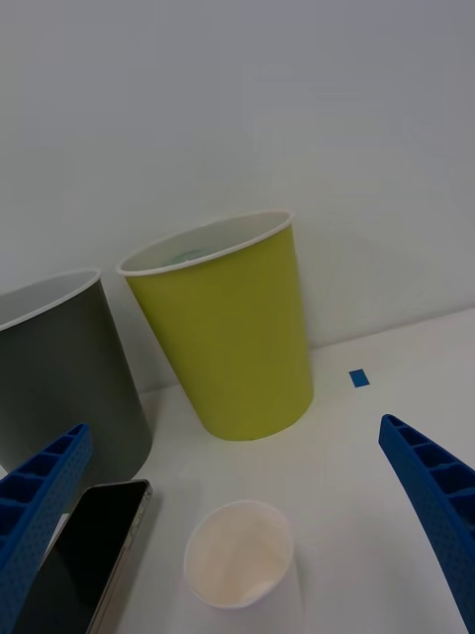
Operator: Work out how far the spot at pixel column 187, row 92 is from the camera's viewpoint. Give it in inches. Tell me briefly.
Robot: The depth is 18.1 inches.
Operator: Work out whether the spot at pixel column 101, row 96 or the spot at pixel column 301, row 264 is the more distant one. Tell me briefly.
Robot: The spot at pixel column 301, row 264 is further away.
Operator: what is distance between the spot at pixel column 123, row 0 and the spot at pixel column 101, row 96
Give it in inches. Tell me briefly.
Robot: Just about 3.9 inches.
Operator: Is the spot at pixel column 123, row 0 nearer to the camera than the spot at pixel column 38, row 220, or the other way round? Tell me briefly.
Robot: The spot at pixel column 123, row 0 sits closer.
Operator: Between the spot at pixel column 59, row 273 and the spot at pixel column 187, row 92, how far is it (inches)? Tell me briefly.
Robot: That's roughly 10.9 inches.
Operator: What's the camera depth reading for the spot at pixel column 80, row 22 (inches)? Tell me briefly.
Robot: It's about 17.0 inches away.
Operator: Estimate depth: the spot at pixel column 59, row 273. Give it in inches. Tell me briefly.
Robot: Estimated at 19.9 inches.
